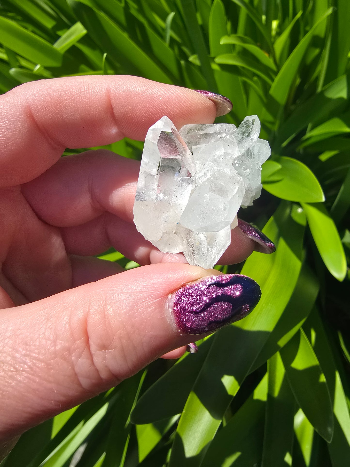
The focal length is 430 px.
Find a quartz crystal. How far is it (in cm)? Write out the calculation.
Position in the image: (198, 185)
Edge pixels: (160, 249), (247, 116)
Size in the image = sqrt((247 - 160)^2 + (249 - 116)^2) = 159 px
Real size: about 3.9 cm
Depth = focal length * real size / size in the image = 430 * 3.9 / 159 = 10.5 cm
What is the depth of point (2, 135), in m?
0.117
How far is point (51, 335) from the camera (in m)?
0.095
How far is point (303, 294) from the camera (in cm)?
14.9
